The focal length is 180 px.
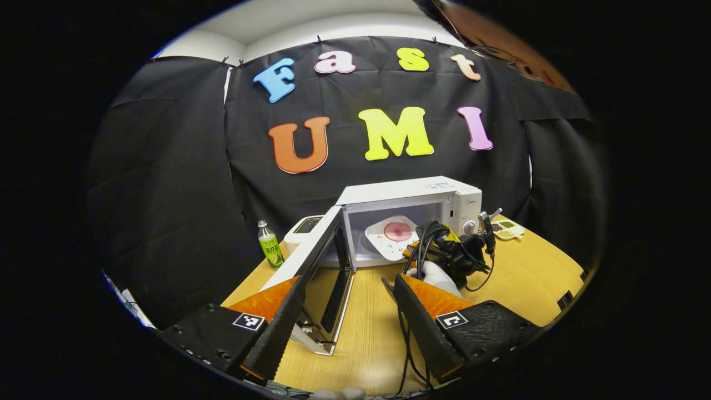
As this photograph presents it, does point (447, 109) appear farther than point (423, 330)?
Yes

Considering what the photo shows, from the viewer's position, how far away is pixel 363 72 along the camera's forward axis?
0.703 metres

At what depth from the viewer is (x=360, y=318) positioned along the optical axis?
32.0 cm

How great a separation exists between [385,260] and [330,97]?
858 mm

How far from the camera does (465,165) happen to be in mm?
786

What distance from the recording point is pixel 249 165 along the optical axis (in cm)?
74.9

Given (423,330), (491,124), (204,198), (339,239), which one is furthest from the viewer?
(491,124)

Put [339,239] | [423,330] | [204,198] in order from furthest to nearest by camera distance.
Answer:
[204,198]
[339,239]
[423,330]

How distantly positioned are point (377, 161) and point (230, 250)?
88.7 centimetres

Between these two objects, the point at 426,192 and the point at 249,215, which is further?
the point at 249,215

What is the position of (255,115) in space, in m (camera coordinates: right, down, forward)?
(-0.510, -0.510, 0.706)

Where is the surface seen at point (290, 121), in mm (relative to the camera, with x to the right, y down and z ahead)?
(-316, -451, 752)

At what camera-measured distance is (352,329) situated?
28.8 centimetres

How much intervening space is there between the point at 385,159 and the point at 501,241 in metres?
0.662

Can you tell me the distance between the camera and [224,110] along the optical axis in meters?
0.634

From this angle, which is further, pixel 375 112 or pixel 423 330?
pixel 375 112

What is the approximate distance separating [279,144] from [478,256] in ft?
2.920

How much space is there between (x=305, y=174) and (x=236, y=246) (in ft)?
1.807

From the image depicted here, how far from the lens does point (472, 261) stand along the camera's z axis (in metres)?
0.241

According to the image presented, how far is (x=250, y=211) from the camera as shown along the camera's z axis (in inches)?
32.15

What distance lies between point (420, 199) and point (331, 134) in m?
0.571

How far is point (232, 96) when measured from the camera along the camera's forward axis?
2.083 ft

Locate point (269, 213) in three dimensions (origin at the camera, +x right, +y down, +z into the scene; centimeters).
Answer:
(-44.2, 6.5, 84.6)
